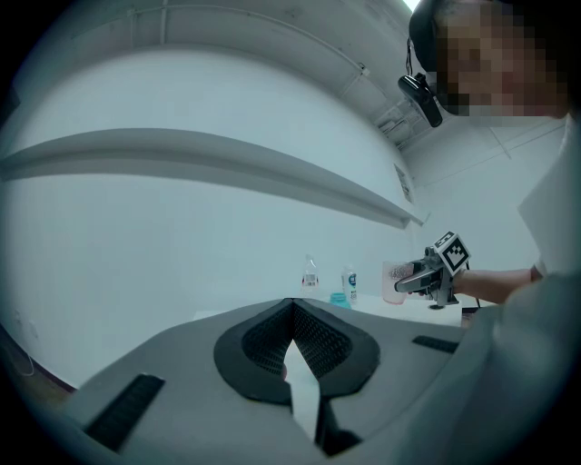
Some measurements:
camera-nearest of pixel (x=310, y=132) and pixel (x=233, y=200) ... pixel (x=233, y=200)
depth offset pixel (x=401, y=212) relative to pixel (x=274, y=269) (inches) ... 26.8
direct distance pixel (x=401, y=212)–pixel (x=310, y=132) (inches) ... 53.6
